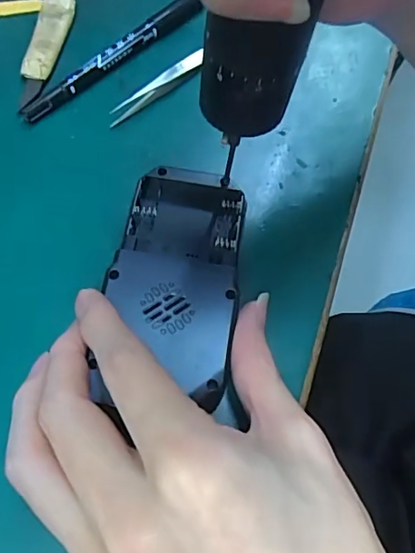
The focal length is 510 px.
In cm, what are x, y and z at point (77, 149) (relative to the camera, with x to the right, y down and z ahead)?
(-6.9, -6.7, 26.4)

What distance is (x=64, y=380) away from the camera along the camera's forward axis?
7.14 inches

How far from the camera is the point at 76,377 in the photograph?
0.185m

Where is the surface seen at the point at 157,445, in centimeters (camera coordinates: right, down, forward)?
(-1.4, 4.7, 14.5)

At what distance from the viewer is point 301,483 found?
16.2 centimetres

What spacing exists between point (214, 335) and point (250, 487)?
0.073 metres

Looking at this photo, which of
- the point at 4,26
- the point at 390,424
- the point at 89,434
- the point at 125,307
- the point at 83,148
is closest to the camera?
the point at 89,434

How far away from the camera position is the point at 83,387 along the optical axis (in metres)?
0.182

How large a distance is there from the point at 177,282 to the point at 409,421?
0.798 ft

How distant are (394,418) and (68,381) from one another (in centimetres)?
28.5

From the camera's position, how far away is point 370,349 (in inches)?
16.48

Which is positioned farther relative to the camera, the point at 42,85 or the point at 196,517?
the point at 42,85

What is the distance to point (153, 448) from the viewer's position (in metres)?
0.145

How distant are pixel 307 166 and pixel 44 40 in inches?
6.50

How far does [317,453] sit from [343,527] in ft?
0.081

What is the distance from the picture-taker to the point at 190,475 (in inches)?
5.50

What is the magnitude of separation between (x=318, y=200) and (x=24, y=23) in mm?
205

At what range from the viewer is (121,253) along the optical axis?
0.722 feet

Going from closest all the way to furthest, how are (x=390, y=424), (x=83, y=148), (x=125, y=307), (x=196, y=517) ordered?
(x=196, y=517) → (x=125, y=307) → (x=83, y=148) → (x=390, y=424)

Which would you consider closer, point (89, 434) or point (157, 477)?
point (157, 477)

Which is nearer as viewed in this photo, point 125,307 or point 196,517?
point 196,517

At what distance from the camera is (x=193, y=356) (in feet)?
0.671

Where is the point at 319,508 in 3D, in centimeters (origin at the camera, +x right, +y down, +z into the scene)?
(3.3, 6.9, 15.7)
